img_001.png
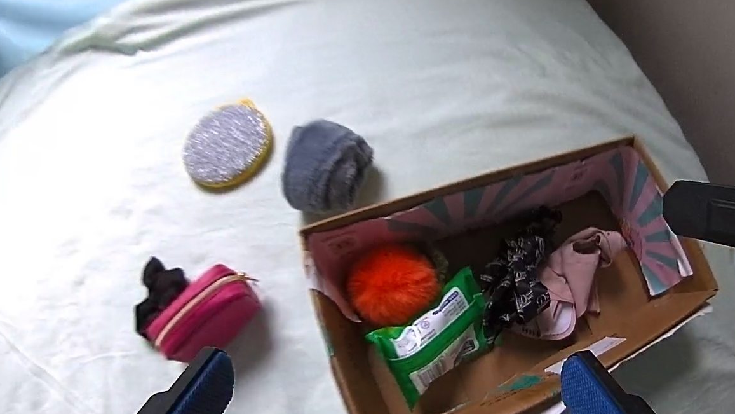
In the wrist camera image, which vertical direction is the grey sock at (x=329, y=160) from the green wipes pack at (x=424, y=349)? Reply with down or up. up
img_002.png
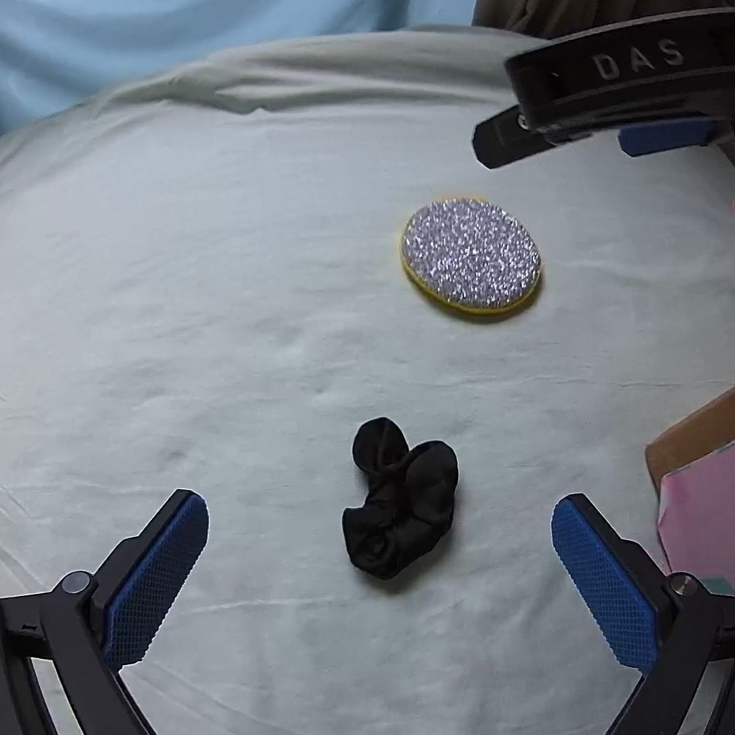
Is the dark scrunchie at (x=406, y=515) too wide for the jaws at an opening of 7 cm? No.
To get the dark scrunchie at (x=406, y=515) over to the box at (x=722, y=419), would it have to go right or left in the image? right
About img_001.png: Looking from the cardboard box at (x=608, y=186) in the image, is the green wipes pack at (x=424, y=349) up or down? down
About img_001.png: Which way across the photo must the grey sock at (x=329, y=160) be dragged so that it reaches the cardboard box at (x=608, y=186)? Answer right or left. right
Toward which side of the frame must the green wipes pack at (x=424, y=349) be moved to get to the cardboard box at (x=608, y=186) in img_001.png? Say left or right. right
